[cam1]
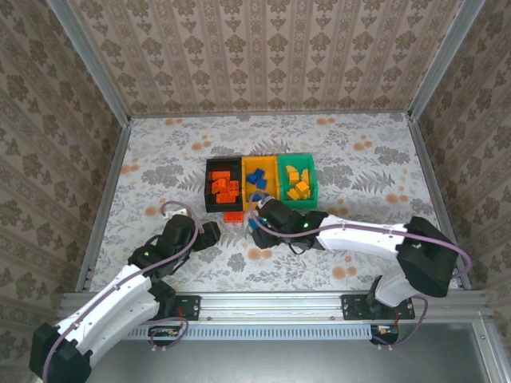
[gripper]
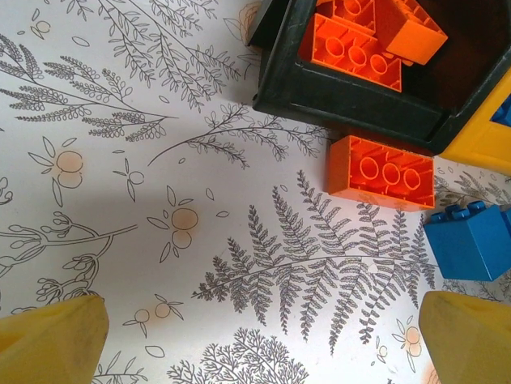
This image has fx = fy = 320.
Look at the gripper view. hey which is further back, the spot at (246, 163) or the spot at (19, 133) the spot at (246, 163)
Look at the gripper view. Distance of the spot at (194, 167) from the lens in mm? around 163mm
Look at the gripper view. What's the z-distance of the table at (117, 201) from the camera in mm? around 147mm
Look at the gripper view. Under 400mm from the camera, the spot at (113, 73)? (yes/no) yes
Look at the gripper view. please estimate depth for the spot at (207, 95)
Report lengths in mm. around 173mm
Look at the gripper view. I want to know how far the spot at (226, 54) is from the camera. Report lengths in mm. around 183mm
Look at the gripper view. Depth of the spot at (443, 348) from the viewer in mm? around 83mm
